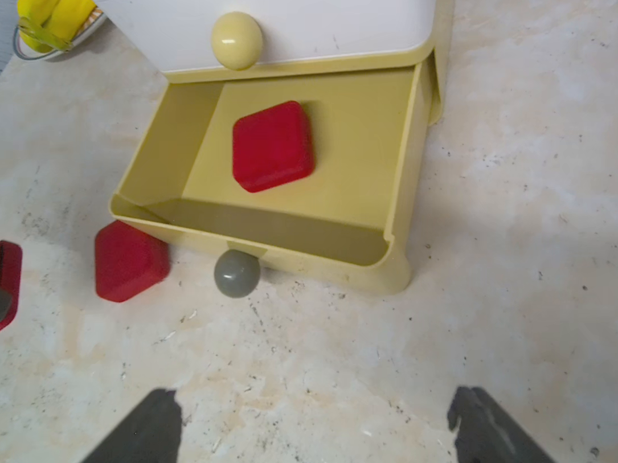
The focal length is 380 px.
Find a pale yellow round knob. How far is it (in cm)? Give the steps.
Position in the image: (237, 34)
Endpoints: (211, 41), (262, 41)
Size in pixels = 262 − 211 = 51 px
True size ≈ 2.8 cm
Distance from the camera = focal length × true size ÷ size in pixels = 380 × 2.8 ÷ 51 = 20.9 cm
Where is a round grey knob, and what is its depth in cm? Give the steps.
Position in the image: (237, 271)
Endpoints: (215, 269), (259, 279)
Size in pixels = √((259 − 215)² + (279 − 269)²) = 45 px
True size ≈ 2.7 cm
Distance from the camera = focal length × true size ÷ size in pixels = 380 × 2.7 ÷ 45 = 22.8 cm
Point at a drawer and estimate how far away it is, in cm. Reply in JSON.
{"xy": [324, 226], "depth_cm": 25.8}
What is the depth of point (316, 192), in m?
0.27
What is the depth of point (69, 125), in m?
0.43
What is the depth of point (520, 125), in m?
0.24
